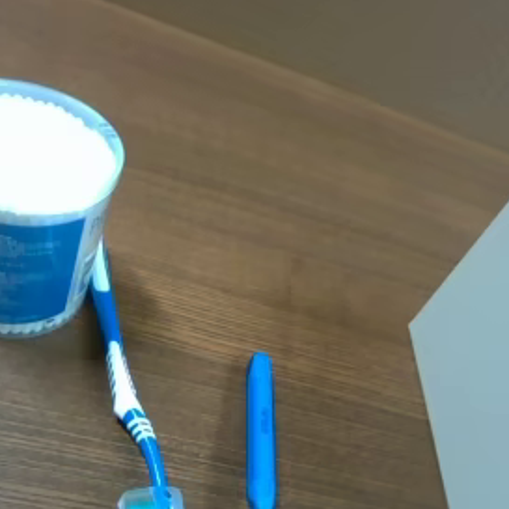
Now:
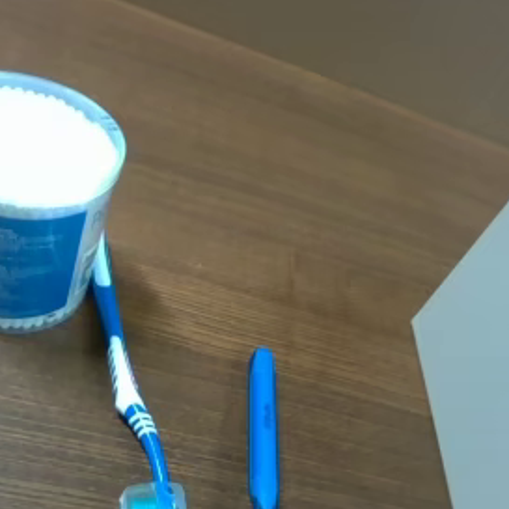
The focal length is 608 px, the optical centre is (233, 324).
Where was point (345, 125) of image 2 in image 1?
[343, 130]
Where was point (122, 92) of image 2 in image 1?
[120, 98]
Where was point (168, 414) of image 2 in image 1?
[166, 419]
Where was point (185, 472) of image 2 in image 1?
[183, 476]
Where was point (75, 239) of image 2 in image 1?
[74, 245]
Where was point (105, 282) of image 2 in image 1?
[104, 287]
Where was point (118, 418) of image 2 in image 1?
[116, 423]
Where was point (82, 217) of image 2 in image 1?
[81, 223]
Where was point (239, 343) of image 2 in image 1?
[237, 348]
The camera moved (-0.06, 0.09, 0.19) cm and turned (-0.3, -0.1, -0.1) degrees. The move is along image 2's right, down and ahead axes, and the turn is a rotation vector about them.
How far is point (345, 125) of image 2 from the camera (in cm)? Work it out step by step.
In image 1: (343, 130)
Lens distortion: small
Without the rotation = (343, 130) rotated by (0.3, 0.1, 0.1) degrees = (345, 127)
Disparity in y = 127 - 125 = 2 px, too small to triangulate
Estimated depth: about 52.0 cm
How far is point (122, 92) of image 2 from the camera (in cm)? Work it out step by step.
In image 1: (120, 98)
Lens distortion: small
Without the rotation = (120, 98) rotated by (0.3, 0.1, 0.1) degrees = (121, 94)
Disparity in y = 94 - 92 = 2 px, too small to triangulate
Estimated depth: about 43.6 cm
